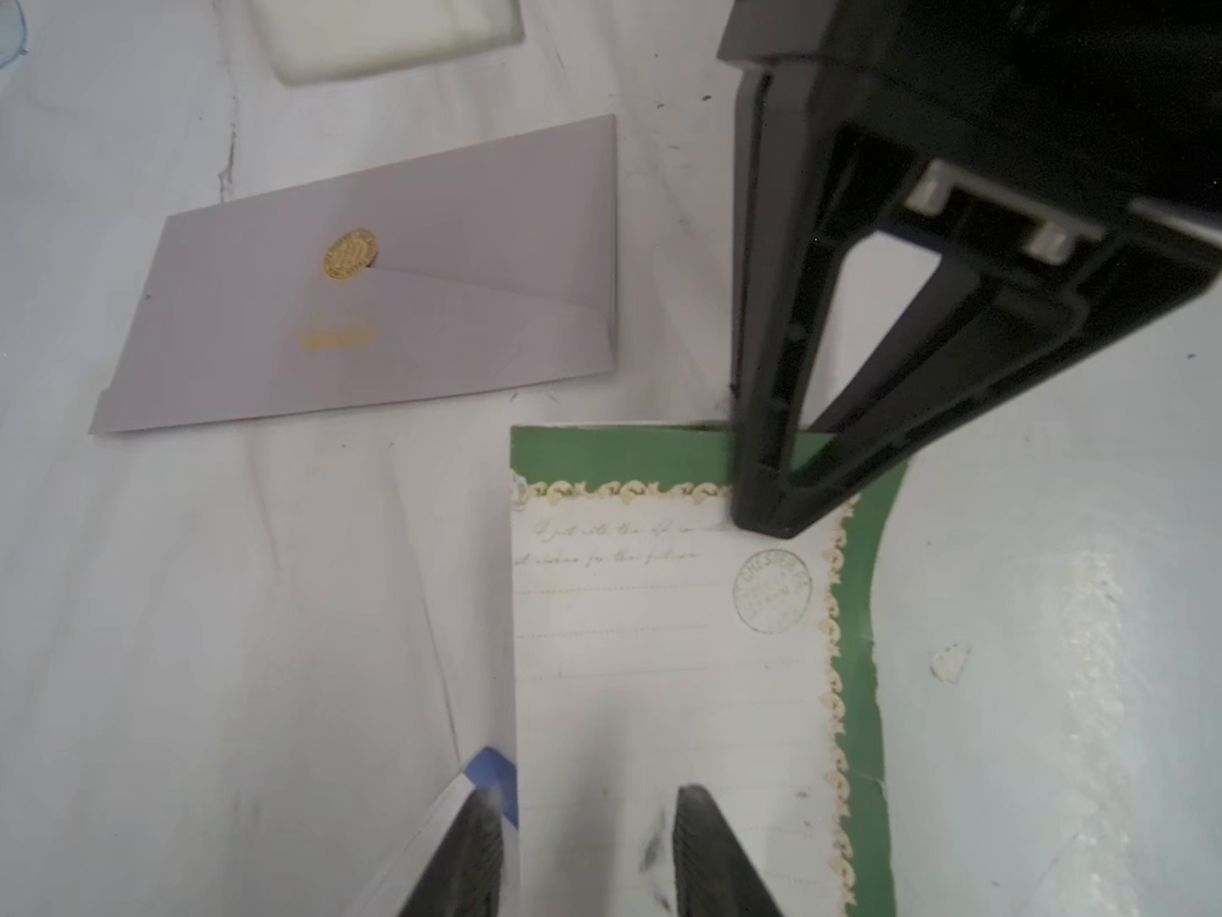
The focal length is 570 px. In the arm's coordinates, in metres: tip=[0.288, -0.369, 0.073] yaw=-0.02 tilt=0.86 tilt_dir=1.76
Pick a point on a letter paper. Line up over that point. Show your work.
Letter paper: at (665, 662)
Where the gripper would land: (631, 798)
Error right in the picture ≈ 0.009 m
Error up in the picture ≈ 0.027 m
Picture right, in the arm's axes = (cos(yaw), sin(yaw)) = (cos(-0.02), sin(-0.02)) = (1.000, -0.020)
Picture up, in the arm's axes = (-sin(yaw), cos(yaw)) = (0.020, 1.000)
Move = error right · picture right + error up · picture up = 0.009 · (1.000, -0.020) + 0.027 · (0.020, 1.000) = (0.010, 0.027) m
New position = tip + move = (0.288, -0.369) + (0.010, 0.027) = (0.298, -0.342) m
Distance to move = √(0.010² + 0.027²) = 0.029 m
Lined up before the move (within 0.02 m)? 0.029 ≥ 0.02, so no
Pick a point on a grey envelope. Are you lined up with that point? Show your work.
Grey envelope: at (364, 282)
Where the gripper would land: (631, 798)
Error right in the picture ≈ -0.105 m
Error up in the picture ≈ 0.171 m
Picture right, in the arm's axes = (cos(yaw), sin(yaw)) = (cos(-0.02), sin(-0.02)) = (1.000, -0.020)
Picture up, in the arm's axes = (-sin(yaw), cos(yaw)) = (0.020, 1.000)
Move = error right · picture right + error up · picture up = -0.105 · (1.000, -0.020) + 0.171 · (0.020, 1.000) = (-0.102, 0.173) m
New position = tip + move = (0.288, -0.369) + (-0.102, 0.173) = (0.186, -0.196) m
Distance to move = √((-0.102)² + 0.173²) = 0.201 m
Lined up (within 0.02 m)? 0.201 ≥ 0.02, so no
